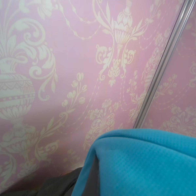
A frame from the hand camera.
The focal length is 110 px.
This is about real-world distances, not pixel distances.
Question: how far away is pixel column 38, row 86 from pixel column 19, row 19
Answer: around 4.7 inches

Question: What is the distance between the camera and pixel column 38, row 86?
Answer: around 10.0 inches

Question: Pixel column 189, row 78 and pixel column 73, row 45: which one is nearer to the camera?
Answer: pixel column 73, row 45

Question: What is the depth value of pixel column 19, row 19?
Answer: around 7.4 inches

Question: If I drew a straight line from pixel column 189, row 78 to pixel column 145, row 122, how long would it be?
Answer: around 13.1 inches

